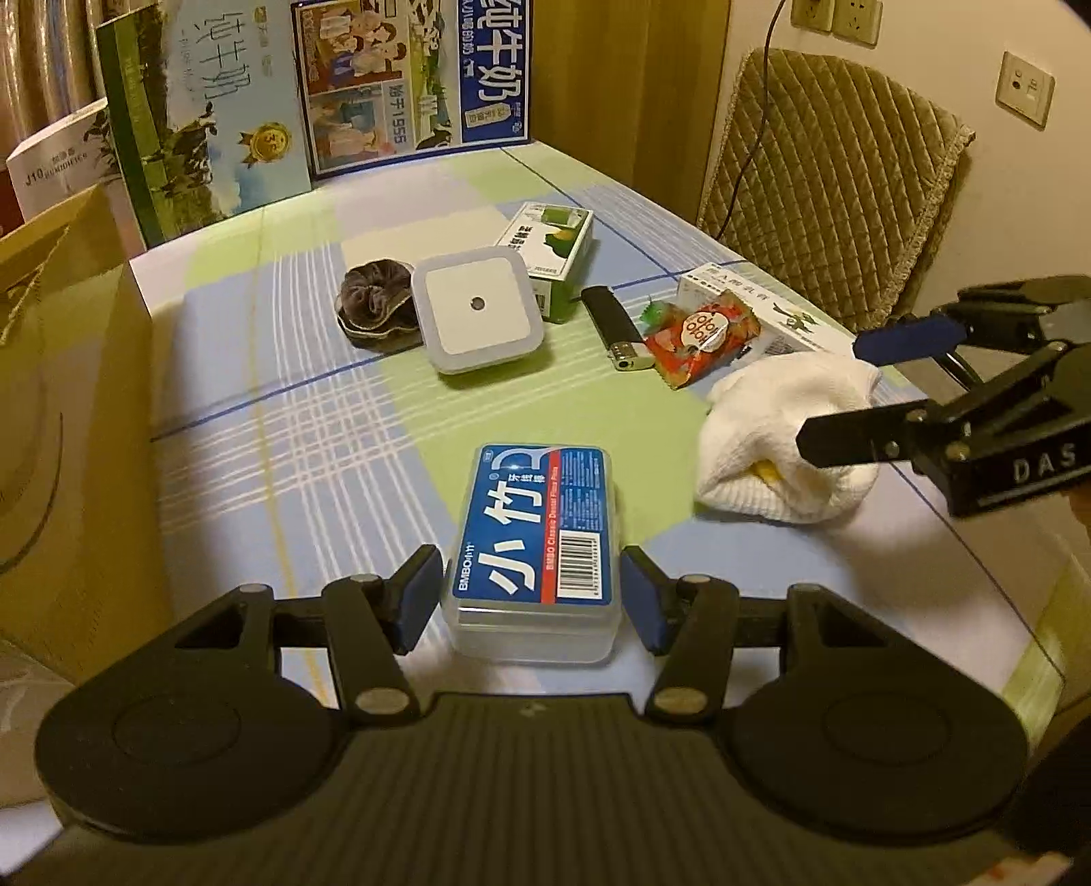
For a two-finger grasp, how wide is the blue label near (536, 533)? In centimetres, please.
4.5 centimetres
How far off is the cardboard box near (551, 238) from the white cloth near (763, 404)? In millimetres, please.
200 millimetres
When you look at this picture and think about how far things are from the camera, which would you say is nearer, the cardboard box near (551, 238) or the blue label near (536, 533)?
The blue label
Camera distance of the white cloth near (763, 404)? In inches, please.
7.7 inches
